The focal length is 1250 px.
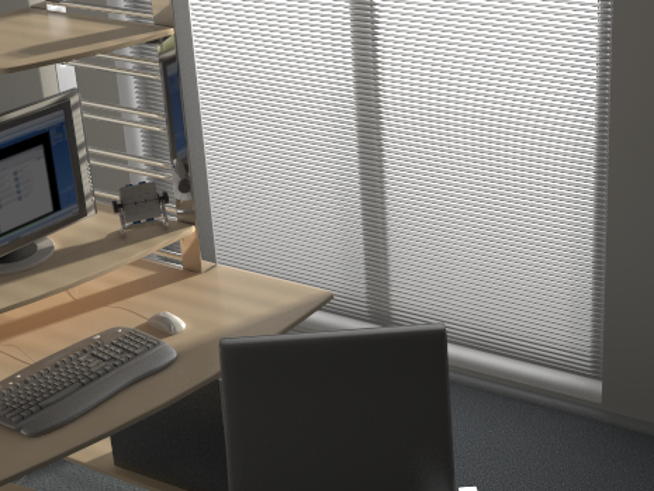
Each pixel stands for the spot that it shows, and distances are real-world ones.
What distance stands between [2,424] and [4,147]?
0.74 metres

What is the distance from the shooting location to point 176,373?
3221 millimetres

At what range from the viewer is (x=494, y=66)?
13.0 feet

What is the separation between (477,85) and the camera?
13.3 feet

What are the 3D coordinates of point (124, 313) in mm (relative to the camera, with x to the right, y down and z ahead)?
(-552, 183, 3534)

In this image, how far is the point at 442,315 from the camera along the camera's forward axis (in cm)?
448

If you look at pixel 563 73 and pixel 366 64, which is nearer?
pixel 563 73

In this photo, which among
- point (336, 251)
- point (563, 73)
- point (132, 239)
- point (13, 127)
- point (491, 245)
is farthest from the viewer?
point (336, 251)

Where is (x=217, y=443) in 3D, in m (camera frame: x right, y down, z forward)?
(-0.30, 0.56, 3.62)

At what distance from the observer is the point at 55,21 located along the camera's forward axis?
11.5 feet

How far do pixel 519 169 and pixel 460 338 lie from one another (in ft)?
2.42

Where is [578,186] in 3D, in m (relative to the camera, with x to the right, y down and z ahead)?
(0.81, -0.19, 3.95)

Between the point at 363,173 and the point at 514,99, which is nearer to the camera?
the point at 514,99

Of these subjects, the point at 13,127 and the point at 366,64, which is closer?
the point at 13,127

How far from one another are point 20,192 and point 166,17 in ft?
1.98

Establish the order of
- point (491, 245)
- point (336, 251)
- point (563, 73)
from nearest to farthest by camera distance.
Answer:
point (563, 73), point (491, 245), point (336, 251)

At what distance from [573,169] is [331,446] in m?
1.63

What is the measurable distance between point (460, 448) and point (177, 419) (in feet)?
3.18

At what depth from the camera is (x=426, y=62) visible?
4102 mm

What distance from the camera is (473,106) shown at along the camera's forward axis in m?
4.06

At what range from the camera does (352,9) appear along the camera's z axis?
4.18m

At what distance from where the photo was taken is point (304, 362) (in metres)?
2.69

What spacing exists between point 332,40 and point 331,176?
1.70ft
